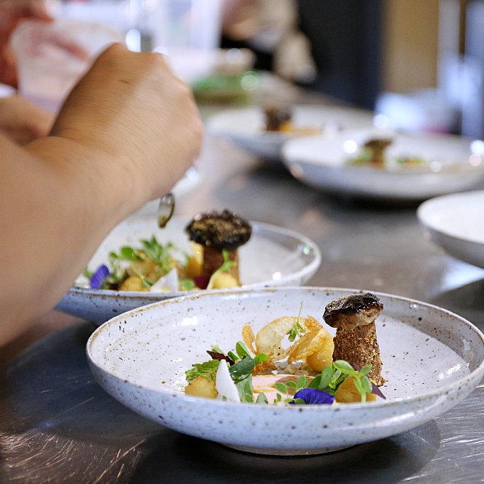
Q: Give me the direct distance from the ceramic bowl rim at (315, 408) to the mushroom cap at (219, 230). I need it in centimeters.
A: 30.6 cm
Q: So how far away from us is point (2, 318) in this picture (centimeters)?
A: 69.0 cm
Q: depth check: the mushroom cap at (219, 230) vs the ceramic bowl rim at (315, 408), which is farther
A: the mushroom cap
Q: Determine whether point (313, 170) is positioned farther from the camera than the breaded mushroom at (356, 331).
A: yes
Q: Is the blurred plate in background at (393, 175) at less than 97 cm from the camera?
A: no
